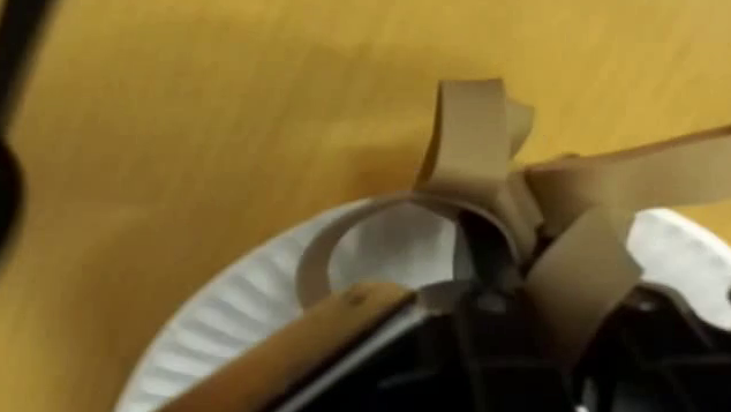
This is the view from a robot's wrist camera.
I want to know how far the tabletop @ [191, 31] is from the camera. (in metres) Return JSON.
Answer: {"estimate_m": 0.247}
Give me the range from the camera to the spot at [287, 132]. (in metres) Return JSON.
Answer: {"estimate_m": 0.256}
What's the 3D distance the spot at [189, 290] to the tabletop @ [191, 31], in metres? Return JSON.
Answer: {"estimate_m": 0.084}
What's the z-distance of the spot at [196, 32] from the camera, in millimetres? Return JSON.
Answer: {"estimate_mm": 247}
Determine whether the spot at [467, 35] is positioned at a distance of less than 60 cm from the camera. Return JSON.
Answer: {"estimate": true}
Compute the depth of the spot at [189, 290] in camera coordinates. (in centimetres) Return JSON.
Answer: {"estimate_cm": 27.6}
